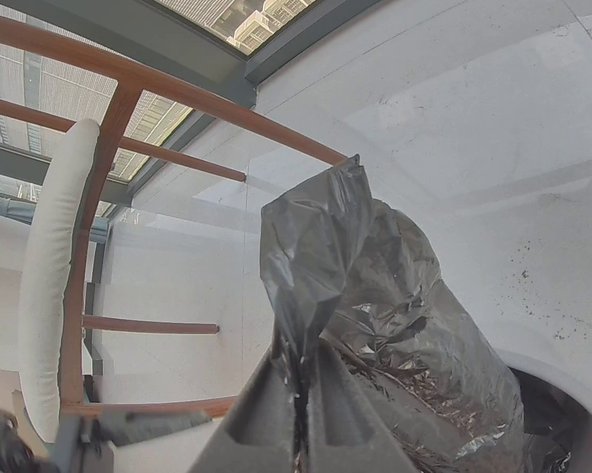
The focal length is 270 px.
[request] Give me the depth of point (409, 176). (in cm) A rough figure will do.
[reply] Roughly 41 cm
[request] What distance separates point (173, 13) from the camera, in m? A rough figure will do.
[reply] Roughly 0.55 m
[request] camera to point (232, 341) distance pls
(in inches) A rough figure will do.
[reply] Roughly 27 in
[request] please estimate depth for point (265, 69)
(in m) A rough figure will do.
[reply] Roughly 0.72 m
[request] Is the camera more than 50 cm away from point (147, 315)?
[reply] Yes
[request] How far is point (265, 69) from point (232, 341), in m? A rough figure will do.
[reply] Roughly 0.77 m
